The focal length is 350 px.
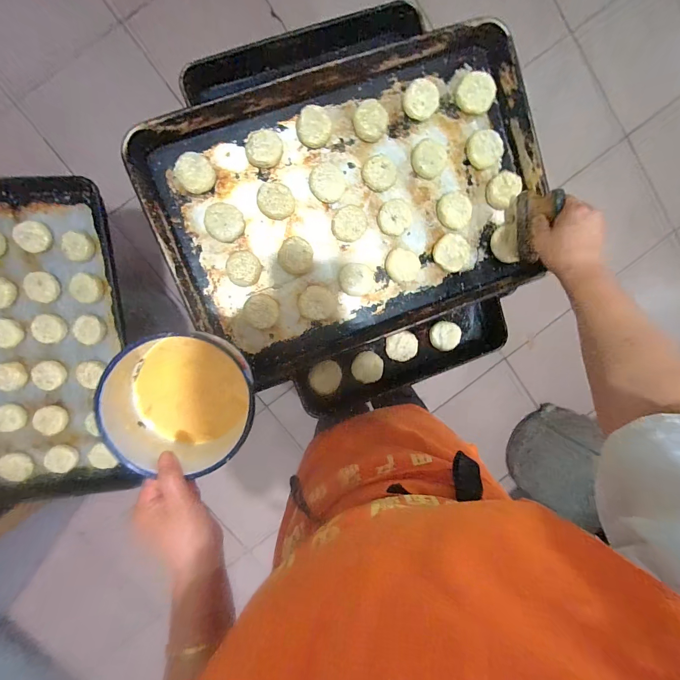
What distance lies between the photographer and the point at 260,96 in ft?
1.696

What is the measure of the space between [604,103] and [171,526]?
1.599m

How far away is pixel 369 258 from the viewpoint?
1.957 ft

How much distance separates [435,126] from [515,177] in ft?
0.515

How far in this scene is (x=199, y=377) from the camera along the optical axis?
428 millimetres

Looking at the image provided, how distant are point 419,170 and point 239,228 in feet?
1.010

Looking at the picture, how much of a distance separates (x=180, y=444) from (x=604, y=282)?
1.703 ft

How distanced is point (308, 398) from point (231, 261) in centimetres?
26.7

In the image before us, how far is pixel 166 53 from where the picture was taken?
1.125 meters

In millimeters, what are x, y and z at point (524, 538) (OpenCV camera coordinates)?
(96, 103, 181)

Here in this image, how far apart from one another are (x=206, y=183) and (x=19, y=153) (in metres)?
1.060

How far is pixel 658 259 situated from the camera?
51.05 inches

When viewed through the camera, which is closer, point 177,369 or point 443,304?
point 177,369

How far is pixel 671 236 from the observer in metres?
1.252

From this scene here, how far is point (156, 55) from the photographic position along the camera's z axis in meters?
1.124

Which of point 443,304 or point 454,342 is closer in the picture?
point 443,304

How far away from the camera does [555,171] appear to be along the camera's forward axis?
1265 millimetres

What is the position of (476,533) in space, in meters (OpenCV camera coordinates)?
(0.076, 0.108, 0.194)

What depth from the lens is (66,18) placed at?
103.2cm

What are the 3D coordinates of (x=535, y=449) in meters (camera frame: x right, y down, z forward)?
(0.700, 0.393, 1.247)

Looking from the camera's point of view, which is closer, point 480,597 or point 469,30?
point 480,597

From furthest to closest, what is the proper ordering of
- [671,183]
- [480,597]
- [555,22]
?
1. [671,183]
2. [555,22]
3. [480,597]

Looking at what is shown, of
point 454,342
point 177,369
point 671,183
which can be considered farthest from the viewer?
point 671,183
